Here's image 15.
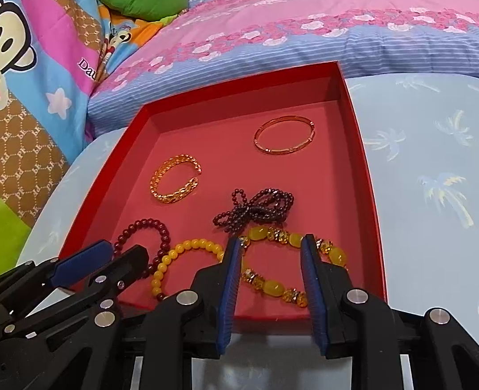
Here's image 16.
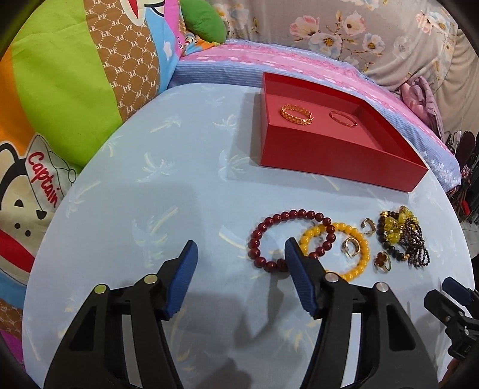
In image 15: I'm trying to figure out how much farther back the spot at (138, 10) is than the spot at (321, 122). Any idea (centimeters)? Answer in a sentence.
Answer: The additional distance from the camera to the spot at (138, 10), beyond the spot at (321, 122), is 41.7 centimeters.
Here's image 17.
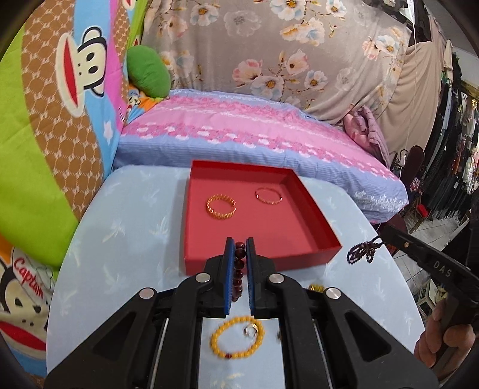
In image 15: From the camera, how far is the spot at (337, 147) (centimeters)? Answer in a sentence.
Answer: The camera is separated from the spot at (337, 147) by 23.1 centimeters.
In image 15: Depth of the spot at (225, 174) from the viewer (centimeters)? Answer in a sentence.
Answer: The depth of the spot at (225, 174) is 26.0 centimeters.
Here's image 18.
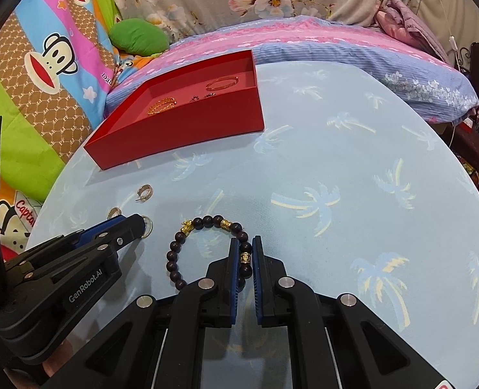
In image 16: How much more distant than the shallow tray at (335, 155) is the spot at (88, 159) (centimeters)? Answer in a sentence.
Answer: From the viewpoint, the spot at (88, 159) is farther than the shallow tray at (335, 155) by approximately 2.5 centimeters.
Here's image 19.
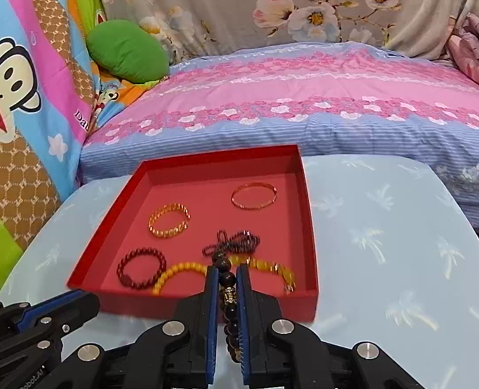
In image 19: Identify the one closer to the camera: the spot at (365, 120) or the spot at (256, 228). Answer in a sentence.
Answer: The spot at (365, 120) and the spot at (256, 228) differ in depth, and the closer of them is the spot at (256, 228).
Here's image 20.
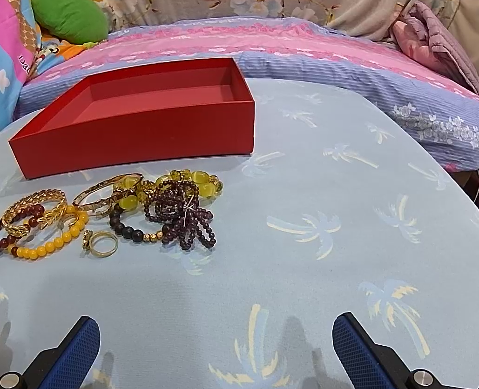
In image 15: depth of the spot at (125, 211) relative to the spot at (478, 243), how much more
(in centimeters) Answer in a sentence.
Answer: The distance from the camera to the spot at (125, 211) minus the distance to the spot at (478, 243) comes out to 14.6 centimeters.
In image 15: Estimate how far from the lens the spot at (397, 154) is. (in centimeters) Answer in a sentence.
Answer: Looking through the camera, the spot at (397, 154) is about 20.2 centimeters away.
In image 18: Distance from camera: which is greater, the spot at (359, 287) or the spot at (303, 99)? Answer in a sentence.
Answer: From the camera's viewpoint, the farther of the spot at (359, 287) and the spot at (303, 99) is the spot at (303, 99).
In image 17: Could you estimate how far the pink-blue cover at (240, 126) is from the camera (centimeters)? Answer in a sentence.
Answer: The depth of the pink-blue cover at (240, 126) is 66.0 centimeters.
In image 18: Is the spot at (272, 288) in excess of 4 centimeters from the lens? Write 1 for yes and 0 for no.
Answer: 1
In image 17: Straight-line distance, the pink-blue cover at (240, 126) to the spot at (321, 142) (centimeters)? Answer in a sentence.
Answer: The segment joining the pink-blue cover at (240, 126) and the spot at (321, 142) has a length of 37.6 centimeters.
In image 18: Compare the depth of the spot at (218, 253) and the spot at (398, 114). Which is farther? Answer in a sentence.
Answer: Between the spot at (218, 253) and the spot at (398, 114), the object deeper in the scene is the spot at (398, 114).
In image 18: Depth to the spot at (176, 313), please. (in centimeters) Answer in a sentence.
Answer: The spot at (176, 313) appears at a camera distance of 5.9 centimeters.
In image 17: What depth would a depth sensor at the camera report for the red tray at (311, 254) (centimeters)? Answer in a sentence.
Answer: The range from the camera to the red tray at (311, 254) is 24.3 centimeters.
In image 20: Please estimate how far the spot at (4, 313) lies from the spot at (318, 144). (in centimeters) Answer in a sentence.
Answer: As the crow flies, the spot at (4, 313) to the spot at (318, 144) is 30.4 centimeters.
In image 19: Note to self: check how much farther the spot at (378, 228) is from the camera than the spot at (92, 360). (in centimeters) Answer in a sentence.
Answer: The spot at (378, 228) sits deeper in the scene than the spot at (92, 360), by 22.7 centimeters.
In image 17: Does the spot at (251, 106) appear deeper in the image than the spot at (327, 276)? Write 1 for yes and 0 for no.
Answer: 1
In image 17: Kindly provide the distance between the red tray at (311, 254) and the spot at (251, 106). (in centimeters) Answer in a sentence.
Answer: Going straight from the red tray at (311, 254) to the spot at (251, 106) covers 92.7 centimeters.
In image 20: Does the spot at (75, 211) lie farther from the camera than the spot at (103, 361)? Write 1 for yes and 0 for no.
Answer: 1
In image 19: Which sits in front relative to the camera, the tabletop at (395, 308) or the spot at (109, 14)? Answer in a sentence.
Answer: Of the tabletop at (395, 308) and the spot at (109, 14), nearest the camera position is the tabletop at (395, 308).
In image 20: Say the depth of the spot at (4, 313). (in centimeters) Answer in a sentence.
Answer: From where the picture was taken, the spot at (4, 313) is about 12.6 centimeters away.
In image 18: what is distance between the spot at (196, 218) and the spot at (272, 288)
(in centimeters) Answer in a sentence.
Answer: The distance from the spot at (196, 218) to the spot at (272, 288) is 8.7 centimeters.
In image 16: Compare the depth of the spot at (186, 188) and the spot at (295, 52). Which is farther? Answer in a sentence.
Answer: In terms of distance to the camera, between the spot at (186, 188) and the spot at (295, 52) the larger belongs to the spot at (295, 52).
